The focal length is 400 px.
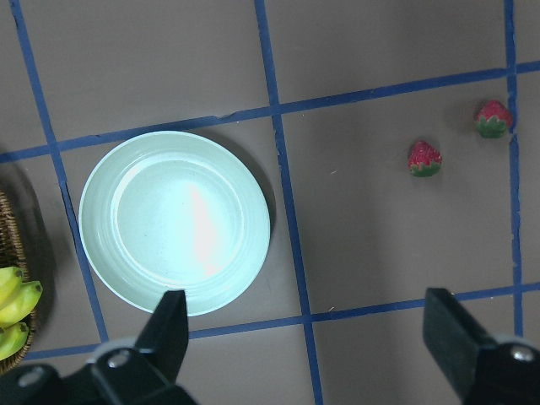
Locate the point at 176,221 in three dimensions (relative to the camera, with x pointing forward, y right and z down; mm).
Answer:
(427, -108, 22)

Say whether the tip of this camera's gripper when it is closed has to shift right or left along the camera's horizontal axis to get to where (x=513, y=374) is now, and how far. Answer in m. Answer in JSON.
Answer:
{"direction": "right", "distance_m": 0.044}

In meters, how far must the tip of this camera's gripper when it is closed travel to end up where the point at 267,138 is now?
0.274

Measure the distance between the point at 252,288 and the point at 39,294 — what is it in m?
0.217

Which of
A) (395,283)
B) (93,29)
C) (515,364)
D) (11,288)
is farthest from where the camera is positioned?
(395,283)

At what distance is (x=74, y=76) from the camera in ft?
1.319

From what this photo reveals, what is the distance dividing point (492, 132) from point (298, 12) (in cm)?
22.1

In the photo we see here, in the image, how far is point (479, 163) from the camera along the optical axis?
1.359 ft

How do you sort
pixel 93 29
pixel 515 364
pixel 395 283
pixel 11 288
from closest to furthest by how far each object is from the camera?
1. pixel 515 364
2. pixel 11 288
3. pixel 93 29
4. pixel 395 283

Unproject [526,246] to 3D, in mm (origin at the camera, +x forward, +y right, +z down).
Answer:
(432, 274, 50)

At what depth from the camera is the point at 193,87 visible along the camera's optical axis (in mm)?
402

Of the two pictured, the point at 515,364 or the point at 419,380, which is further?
the point at 419,380

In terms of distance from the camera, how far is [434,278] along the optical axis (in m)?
0.442

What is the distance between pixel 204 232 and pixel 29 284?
17.8cm

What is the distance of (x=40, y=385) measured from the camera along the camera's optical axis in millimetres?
89

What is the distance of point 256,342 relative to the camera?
1.517ft

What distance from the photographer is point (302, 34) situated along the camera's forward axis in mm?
390

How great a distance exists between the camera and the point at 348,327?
0.456m

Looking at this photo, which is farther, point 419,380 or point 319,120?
point 419,380

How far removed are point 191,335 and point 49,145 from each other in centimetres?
26.2

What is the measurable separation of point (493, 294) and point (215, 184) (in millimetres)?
334

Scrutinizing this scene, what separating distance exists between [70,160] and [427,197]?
383 millimetres

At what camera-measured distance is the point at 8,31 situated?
39.4cm

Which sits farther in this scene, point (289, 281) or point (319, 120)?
point (289, 281)

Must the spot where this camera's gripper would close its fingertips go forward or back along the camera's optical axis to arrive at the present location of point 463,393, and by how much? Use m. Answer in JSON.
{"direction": "back", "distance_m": 0.051}

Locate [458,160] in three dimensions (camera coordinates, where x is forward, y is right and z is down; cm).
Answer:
(41.4, 19.1, -4.2)

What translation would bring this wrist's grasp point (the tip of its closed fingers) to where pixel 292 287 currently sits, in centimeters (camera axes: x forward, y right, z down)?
(28.8, 0.6, 5.9)
